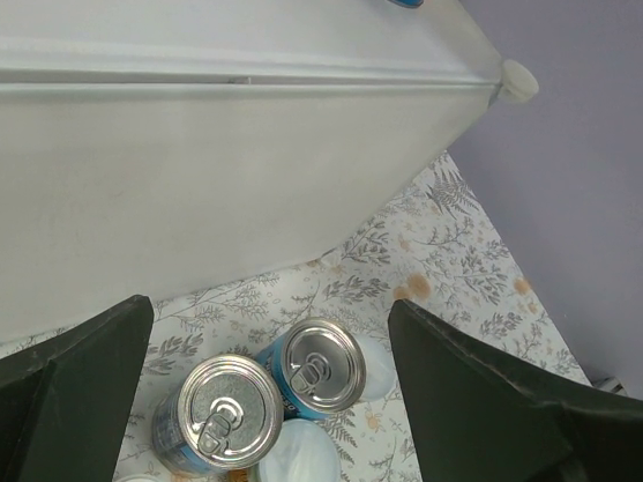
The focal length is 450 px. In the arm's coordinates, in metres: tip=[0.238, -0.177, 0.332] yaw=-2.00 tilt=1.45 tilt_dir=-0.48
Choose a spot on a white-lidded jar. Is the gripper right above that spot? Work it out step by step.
White-lidded jar: pixel (294, 481)
Spot straight below the gripper: (121, 448)
Error right in the image: about 0.127 m
Error up in the image: about -0.029 m
Image right, in the arm's axes = (cos(yaw), sin(yaw)) = (cos(-2.00), sin(-2.00)) = (-0.416, -0.909)
Image up, in the arm's axes = (-sin(yaw), cos(yaw)) = (0.909, -0.416)
Move = error right * image right + error up * image up = 0.127 * (-0.416, -0.909) + (-0.029) * (0.909, -0.416) = (-0.079, -0.103) m
New position = tip + move = (0.238, -0.177) + (-0.079, -0.103) = (0.159, -0.280) m
Length of the move = sqrt((-0.079)^2 + (-0.103)^2) = 0.130 m
Lined up (within 0.02 m)? 0.130 >= 0.02, so no
